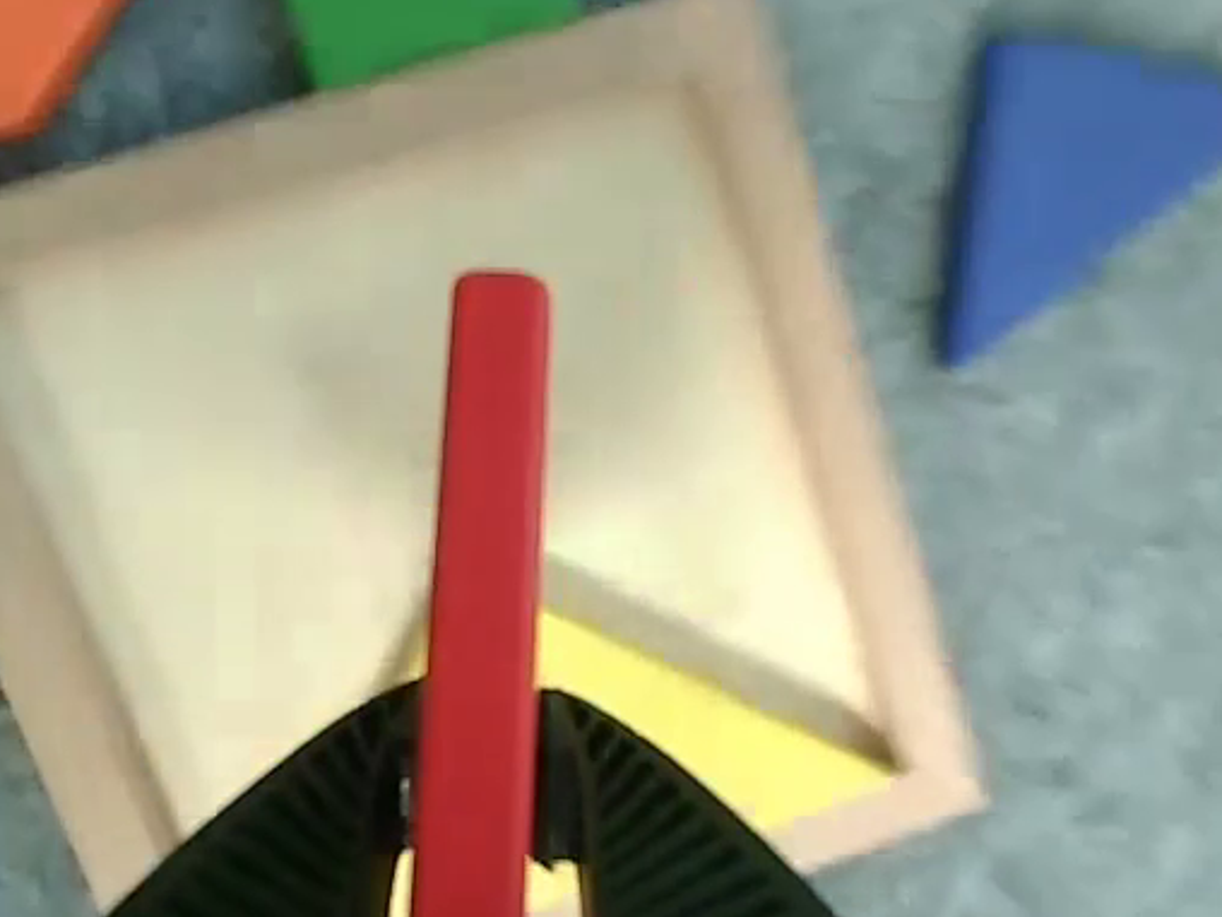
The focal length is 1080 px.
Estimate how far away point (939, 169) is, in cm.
15.9
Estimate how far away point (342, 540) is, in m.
0.149
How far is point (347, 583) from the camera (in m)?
0.149
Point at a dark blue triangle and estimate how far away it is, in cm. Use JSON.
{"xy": [1093, 135], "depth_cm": 15.2}
